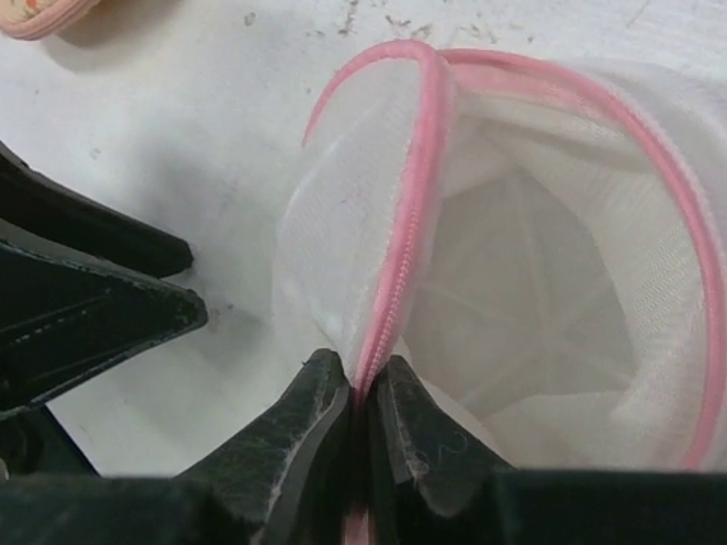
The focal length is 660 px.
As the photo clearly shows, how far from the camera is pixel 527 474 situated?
33mm

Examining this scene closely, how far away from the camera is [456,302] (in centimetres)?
22.2

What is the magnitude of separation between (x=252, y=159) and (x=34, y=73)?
22.1cm

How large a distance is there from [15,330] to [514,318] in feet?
0.551

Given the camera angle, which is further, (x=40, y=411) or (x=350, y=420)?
(x=40, y=411)

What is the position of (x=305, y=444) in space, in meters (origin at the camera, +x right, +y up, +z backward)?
(-0.008, -0.023, -0.088)

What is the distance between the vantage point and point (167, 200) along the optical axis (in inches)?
13.21

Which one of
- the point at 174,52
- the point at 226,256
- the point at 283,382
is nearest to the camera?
the point at 283,382

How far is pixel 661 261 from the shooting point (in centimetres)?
19.7

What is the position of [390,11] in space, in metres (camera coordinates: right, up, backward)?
(0.011, 0.107, -0.270)

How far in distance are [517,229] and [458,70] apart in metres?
0.063

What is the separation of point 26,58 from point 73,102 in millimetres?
75

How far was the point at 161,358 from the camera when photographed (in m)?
0.322

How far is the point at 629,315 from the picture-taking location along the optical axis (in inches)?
7.89

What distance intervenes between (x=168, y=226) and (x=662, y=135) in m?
0.233

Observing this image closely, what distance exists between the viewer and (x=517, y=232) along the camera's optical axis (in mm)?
219

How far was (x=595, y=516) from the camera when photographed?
32 millimetres

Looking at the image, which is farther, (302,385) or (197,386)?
(197,386)

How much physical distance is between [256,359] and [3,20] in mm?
254

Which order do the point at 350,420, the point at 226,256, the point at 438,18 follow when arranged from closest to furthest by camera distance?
the point at 350,420, the point at 438,18, the point at 226,256

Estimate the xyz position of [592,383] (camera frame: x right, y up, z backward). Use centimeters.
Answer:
(7.1, -3.5, -20.3)

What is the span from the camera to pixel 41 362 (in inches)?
9.03

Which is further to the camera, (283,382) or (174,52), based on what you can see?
(174,52)
